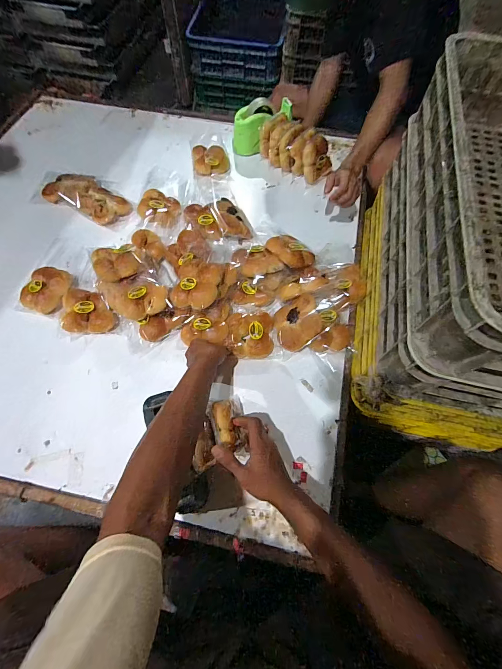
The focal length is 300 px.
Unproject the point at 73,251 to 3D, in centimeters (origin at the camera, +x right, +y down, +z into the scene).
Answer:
(-44.9, -21.1, 76.7)

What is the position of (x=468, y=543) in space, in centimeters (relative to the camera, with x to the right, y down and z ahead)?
(29.5, 28.3, 40.9)

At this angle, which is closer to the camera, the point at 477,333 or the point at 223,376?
the point at 477,333

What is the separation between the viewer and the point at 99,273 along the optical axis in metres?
0.628

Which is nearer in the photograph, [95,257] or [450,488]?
[450,488]

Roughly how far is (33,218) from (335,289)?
0.820 meters

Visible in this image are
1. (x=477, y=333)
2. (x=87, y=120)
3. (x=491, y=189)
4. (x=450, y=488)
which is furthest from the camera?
(x=87, y=120)

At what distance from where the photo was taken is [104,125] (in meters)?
1.043

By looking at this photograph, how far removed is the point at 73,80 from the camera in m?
1.514

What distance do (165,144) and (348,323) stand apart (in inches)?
32.42

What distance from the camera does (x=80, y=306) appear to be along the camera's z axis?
0.659 m

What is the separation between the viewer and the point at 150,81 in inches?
60.76

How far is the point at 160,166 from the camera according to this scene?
92.0 cm

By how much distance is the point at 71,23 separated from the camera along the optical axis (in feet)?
4.480

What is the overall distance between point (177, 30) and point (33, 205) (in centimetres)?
114.2

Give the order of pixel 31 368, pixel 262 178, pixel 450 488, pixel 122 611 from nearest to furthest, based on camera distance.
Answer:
pixel 122 611 → pixel 450 488 → pixel 31 368 → pixel 262 178

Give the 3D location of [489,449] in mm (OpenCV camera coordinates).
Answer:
(556, 268, 705)

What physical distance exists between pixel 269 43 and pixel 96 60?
2.788 feet

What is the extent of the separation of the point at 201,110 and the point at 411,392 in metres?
1.693

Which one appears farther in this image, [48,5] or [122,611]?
[48,5]

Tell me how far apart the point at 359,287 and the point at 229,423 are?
461 millimetres

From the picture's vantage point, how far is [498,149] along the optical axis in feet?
2.016

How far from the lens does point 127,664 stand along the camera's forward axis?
21.2 cm
